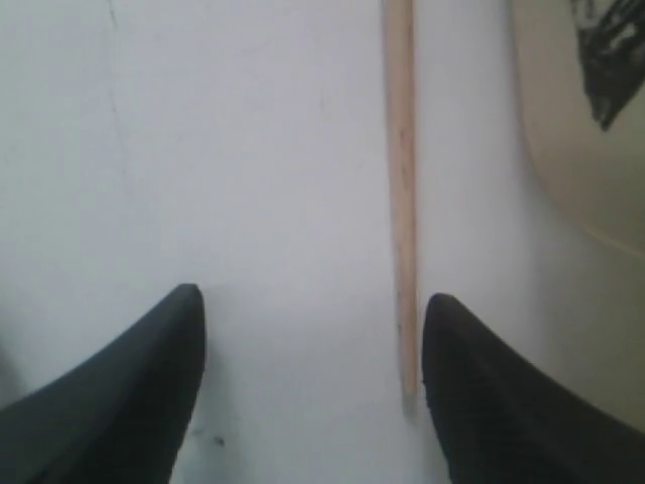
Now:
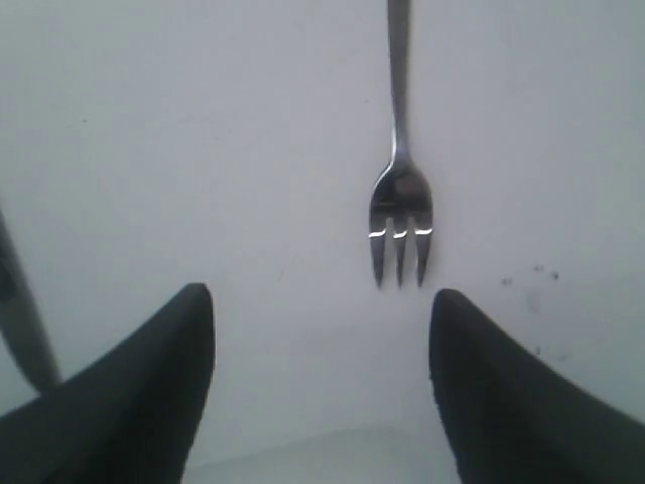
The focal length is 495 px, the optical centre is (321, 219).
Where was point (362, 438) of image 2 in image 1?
out of view
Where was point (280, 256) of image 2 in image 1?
out of view
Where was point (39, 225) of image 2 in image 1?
out of view
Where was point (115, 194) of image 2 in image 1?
out of view
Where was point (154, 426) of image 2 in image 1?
on the gripper
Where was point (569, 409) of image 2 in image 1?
on the gripper
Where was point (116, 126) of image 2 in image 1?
out of view
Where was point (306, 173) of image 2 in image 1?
out of view
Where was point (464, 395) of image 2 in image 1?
on the gripper
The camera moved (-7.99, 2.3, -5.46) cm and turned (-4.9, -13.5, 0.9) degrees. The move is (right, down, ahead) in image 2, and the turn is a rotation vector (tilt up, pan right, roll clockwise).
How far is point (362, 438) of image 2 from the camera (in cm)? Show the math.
Match in image 1: out of view, so can't triangulate
Depth by eye ≈ 22.0 cm
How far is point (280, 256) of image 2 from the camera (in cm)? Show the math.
Match in image 1: out of view, so can't triangulate
Depth by eye ≈ 20.7 cm
